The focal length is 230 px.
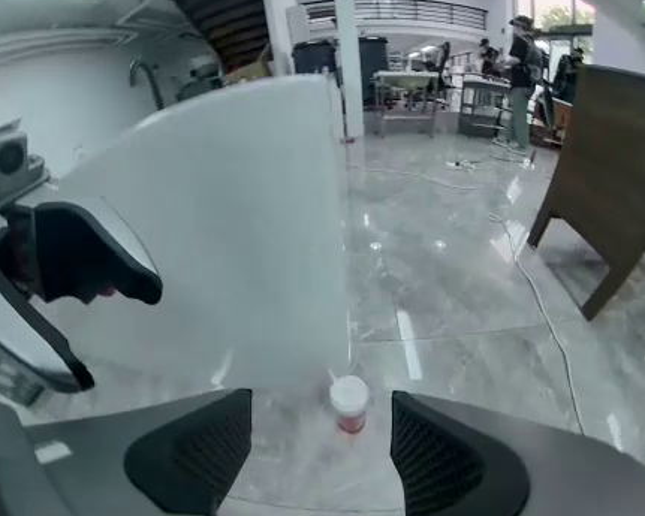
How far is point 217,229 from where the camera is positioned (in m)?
0.216

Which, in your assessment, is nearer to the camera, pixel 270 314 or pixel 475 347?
pixel 270 314

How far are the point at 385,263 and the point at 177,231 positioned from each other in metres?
0.705

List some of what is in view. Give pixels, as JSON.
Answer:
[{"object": "bottle", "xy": [350, 404]}]

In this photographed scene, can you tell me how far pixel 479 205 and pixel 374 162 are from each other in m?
0.972

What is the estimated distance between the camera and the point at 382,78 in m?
2.336

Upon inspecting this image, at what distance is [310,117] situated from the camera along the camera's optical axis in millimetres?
182

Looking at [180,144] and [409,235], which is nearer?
[180,144]

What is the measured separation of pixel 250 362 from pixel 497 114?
3924mm

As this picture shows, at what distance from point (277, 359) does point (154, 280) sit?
340 mm

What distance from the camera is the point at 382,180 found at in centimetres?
146.4

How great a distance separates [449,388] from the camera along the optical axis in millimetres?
435

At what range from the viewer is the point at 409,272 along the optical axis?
756mm

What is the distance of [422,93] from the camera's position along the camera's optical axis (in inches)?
100.34

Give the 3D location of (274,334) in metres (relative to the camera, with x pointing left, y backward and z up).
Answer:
(0.078, -0.348, -0.123)

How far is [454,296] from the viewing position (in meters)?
0.644

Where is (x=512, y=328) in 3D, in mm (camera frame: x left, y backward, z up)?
(-553, -519, -191)

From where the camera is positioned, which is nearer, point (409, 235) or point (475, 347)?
point (475, 347)
